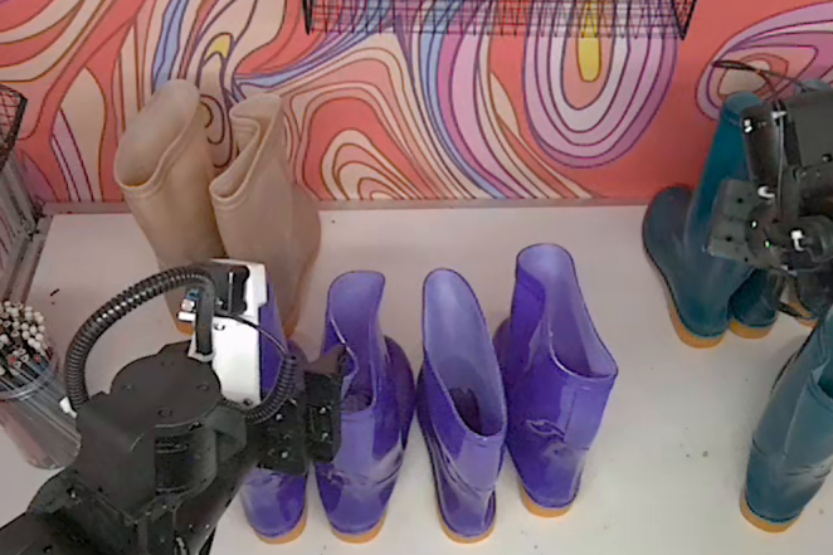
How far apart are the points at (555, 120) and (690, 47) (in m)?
0.184
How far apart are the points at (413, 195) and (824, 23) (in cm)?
54.7
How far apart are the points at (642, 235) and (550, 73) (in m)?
0.240
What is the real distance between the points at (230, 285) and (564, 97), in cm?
70.7
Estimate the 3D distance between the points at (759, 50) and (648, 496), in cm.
54.2
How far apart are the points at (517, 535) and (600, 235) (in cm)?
42.8
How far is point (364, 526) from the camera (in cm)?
91.0
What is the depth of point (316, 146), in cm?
119.4
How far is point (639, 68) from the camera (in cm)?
111.7
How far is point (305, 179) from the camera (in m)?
1.238
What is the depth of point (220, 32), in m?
1.068
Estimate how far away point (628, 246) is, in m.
1.179
